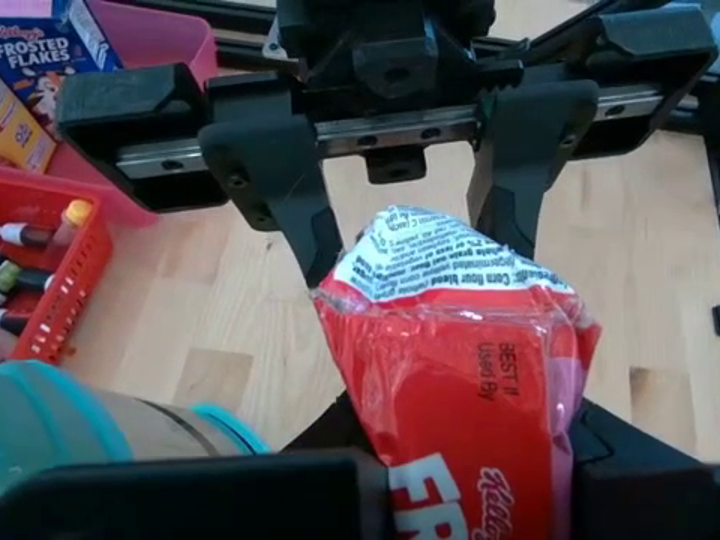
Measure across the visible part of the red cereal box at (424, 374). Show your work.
True span: about 3.5 cm
Opposite edges: (335, 360), (579, 399)
Span in the image = sqrt((579 - 335)^2 + (399 - 360)^2) = 247 px
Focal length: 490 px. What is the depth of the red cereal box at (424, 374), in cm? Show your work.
Depth = focal length * true span / span in the image = 490 * 3.5 / 247 = 6.9 cm
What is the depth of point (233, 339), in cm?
36.2
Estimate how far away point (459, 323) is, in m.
0.065
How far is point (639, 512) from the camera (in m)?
0.046
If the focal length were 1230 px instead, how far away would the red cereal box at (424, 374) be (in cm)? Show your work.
Depth = focal length * true span / span in the image = 1230 * 3.5 / 247 = 17.4 cm
